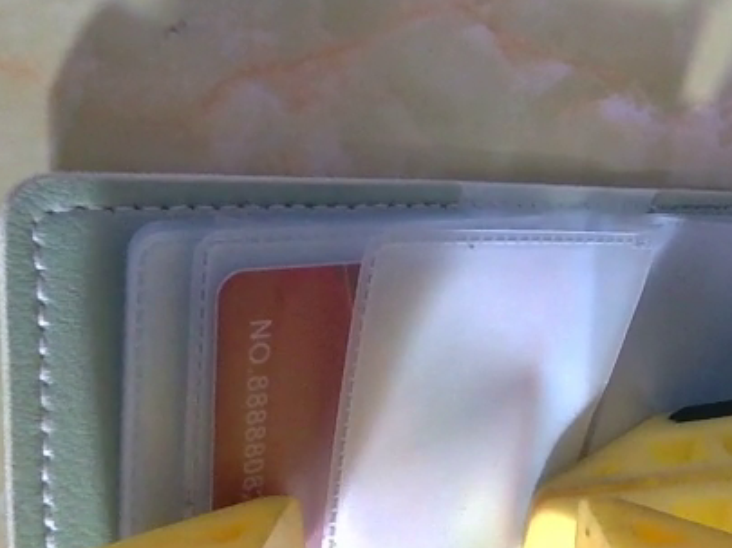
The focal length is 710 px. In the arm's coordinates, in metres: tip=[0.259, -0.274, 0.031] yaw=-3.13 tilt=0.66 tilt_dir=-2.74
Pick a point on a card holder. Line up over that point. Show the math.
Card holder: at (65, 378)
Going straight down, the gripper lands at: (397, 456)
Error right in the picture ≈ -0.041 m
Error up in the picture ≈ 0.022 m
Picture right, in the arm's axes = (cos(yaw), sin(yaw)) = (cos(-3.13), sin(-3.13)) = (-1.000, -0.012)
Picture up, in the arm's axes = (-sin(yaw), cos(yaw)) = (0.012, -1.000)
Move = error right × picture right + error up × picture up = -0.041 × (-1.000, -0.012) + 0.022 × (0.012, -1.000) = (0.041, -0.022) m
Goal = tip + move = (0.259, -0.274) + (0.041, -0.022) = (0.300, -0.296) m
Distance to move = √(0.041² + (-0.022)²) = 0.047 m
Lined up to begin with (within 0.02 m)? 0.047 ≥ 0.02, so no
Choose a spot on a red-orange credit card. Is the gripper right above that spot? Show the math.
Red-orange credit card: at (281, 378)
Going straight down, the gripper lands at: (397, 456)
Error right in the picture ≈ -0.017 m
Error up in the picture ≈ 0.017 m
Picture right, in the arm's axes = (cos(yaw), sin(yaw)) = (cos(-3.13), sin(-3.13)) = (-1.000, -0.012)
Picture up, in the arm's axes = (-sin(yaw), cos(yaw)) = (0.012, -1.000)
Move = error right × picture right + error up × picture up = -0.017 × (-1.000, -0.012) + 0.017 × (0.012, -1.000) = (0.017, -0.017) m
Goal = tip + move = (0.259, -0.274) + (0.017, -0.017) = (0.276, -0.291) m
Distance to move = √(0.017² + (-0.017)²) = 0.024 m
Lined up (within 0.02 m)? 0.024 ≥ 0.02, so no
